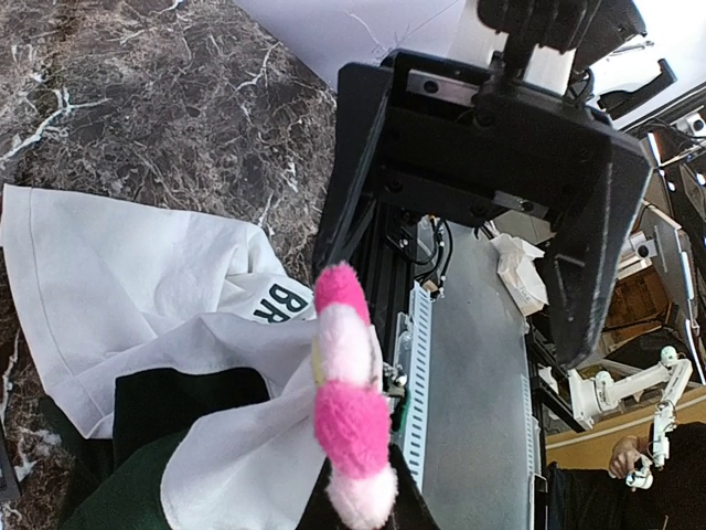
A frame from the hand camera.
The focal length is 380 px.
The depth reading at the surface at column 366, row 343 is 6.7 centimetres.
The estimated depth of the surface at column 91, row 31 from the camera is 28.0 centimetres.
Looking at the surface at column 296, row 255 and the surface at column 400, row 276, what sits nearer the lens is the surface at column 296, row 255.
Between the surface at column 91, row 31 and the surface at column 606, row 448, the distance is 298.4 centimetres.
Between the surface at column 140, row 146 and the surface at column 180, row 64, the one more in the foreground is the surface at column 140, row 146.
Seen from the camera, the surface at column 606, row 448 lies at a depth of 192.0 centimetres.
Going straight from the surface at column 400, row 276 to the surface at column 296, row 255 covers 17.9 centimetres.
